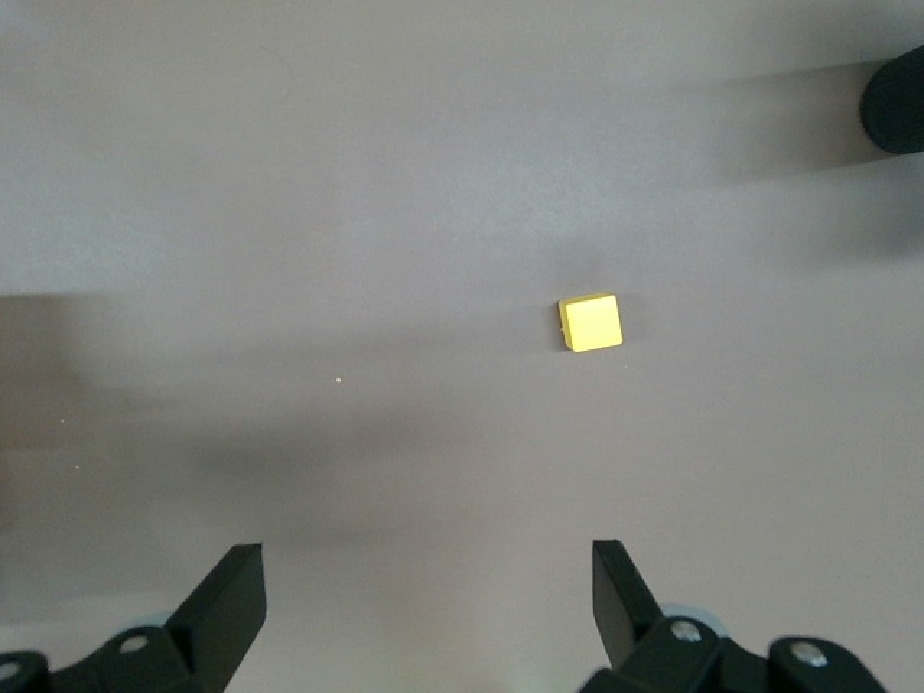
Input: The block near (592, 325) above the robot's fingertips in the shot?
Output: yes
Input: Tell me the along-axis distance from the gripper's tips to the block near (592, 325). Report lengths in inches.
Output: 15.2 inches
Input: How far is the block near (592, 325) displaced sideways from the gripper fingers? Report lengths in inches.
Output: right by 5.4 inches
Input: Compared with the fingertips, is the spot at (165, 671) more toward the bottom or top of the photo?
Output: bottom
